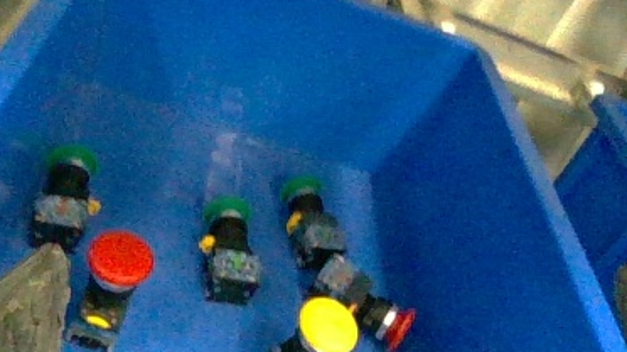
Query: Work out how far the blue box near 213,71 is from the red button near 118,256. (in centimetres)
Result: 26.1 cm.
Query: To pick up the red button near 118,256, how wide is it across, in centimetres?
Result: 4.0 cm.
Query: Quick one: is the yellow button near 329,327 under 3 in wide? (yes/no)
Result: Yes.
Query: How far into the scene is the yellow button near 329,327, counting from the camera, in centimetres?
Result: 42.8 cm.
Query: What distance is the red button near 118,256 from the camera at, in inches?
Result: 16.1 in.
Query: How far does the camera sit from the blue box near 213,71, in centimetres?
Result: 63.1 cm.
